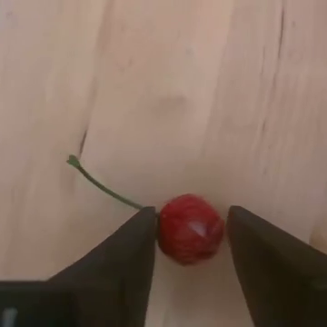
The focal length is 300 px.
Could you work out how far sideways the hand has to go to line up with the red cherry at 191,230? Left: 0.3 centimeters
